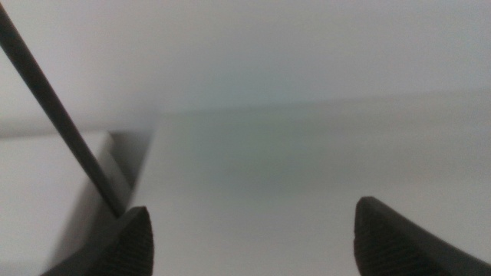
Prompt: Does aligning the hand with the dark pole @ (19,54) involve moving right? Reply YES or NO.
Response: NO.

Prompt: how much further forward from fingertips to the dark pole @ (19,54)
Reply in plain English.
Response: Along the gripper's pointing direction, the dark pole @ (19,54) lies ahead of the fingertips by 25 centimeters.

